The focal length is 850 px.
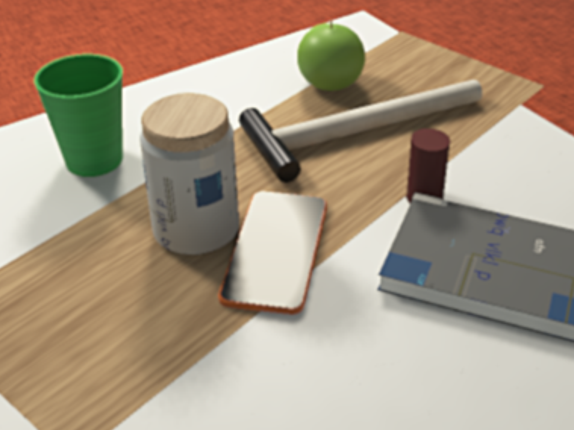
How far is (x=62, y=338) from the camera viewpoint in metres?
0.711

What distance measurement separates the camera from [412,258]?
0.748m

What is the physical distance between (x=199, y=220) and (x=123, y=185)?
0.149 metres

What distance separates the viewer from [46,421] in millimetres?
649

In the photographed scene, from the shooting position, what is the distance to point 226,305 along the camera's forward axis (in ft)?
2.396

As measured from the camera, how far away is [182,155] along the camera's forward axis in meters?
0.711

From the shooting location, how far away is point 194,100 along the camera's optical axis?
746mm

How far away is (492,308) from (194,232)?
0.266 m

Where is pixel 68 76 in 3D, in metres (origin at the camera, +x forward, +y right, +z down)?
(0.872, -0.222, -0.142)

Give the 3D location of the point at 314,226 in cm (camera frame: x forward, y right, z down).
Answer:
(80.0, 2.6, 1.0)

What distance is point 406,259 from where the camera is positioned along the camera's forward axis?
2.451ft

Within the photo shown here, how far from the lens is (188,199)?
0.737 meters

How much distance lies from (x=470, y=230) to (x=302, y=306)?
174 mm

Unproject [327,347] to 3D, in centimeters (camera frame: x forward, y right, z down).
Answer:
(69.7, 3.3, 10.7)

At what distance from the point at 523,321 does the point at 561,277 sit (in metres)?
0.056

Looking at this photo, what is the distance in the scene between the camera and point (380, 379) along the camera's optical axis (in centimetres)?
67.1
